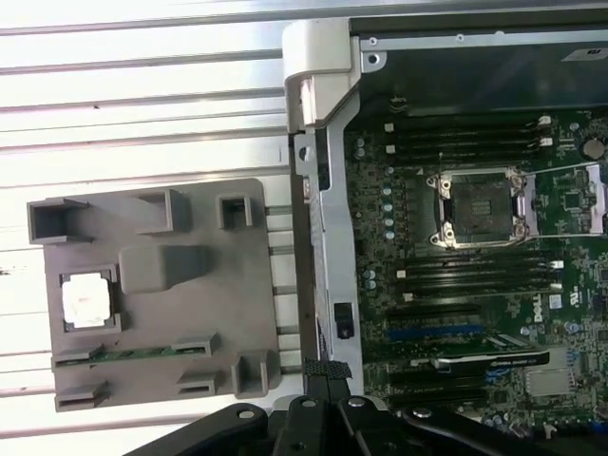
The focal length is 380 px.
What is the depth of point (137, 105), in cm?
37.5
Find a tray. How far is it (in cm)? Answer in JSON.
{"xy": [190, 323], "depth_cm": 36.4}
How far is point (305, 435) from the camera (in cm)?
9.1
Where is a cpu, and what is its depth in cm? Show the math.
Pixel: (87, 301)
Edges: (83, 274), (88, 327)
Size in the image = √((88 - 83)² + (327 - 274)²) = 53 px
Physical size ≈ 5.0 cm
Distance from the camera = focal length × physical size / size in the image = 380 × 5.0 / 53 = 35.8 cm
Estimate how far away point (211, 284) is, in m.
0.366
